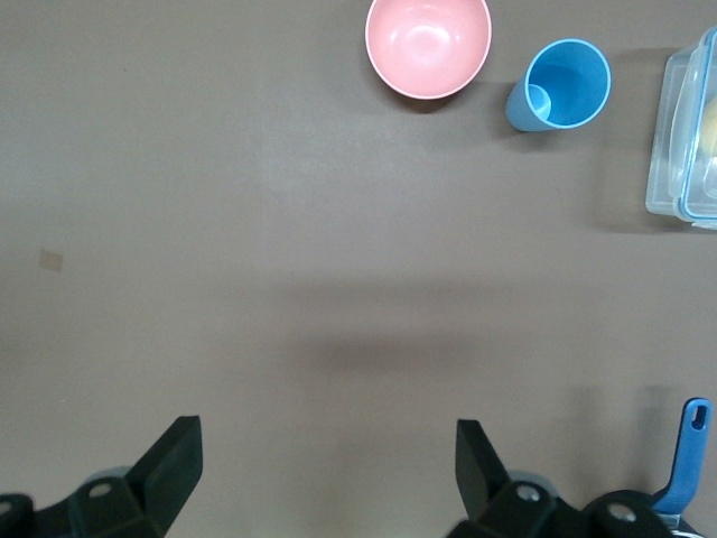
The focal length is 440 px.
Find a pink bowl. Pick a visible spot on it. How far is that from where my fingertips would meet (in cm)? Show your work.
Where the fingertips would meet: pixel (332, 428), depth ≈ 16.4 cm
Pink bowl: pixel (427, 45), depth ≈ 49.9 cm
Ahead = object depth − fingertip depth = 49.9 − 16.4 = 33.5 cm
Right of the fingertips ≈ 8.7 cm
Down from the fingertips ≈ -32.1 cm
Distance = √(ahead² + right² + down²) = √(33.5² + 8.7² + (-32.1)²) = 47.2 cm
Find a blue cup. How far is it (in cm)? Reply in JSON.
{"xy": [561, 92], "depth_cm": 48.7}
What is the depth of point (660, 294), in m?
0.55
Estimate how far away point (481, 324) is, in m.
0.56
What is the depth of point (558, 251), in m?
0.55
